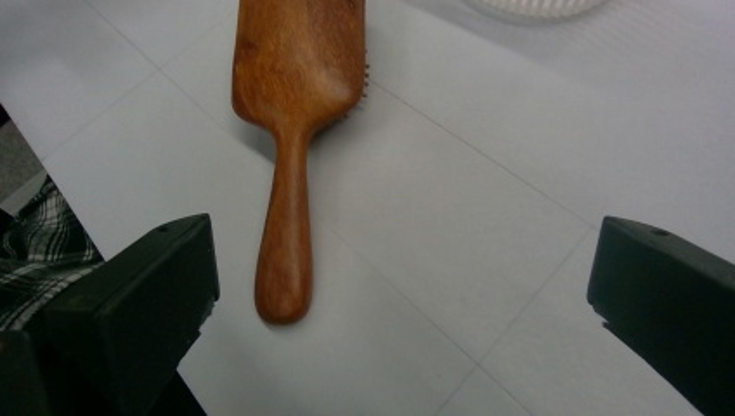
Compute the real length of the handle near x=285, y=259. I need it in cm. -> My estimate is 9.7 cm.
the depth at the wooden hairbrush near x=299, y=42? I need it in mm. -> Roughly 217 mm.
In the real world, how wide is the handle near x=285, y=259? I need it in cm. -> I'd say 2.3 cm.
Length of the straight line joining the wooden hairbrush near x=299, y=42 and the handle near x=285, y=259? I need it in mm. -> Best guess: 124 mm.
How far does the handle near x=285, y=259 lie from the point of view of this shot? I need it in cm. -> Somewhere near 19.0 cm.
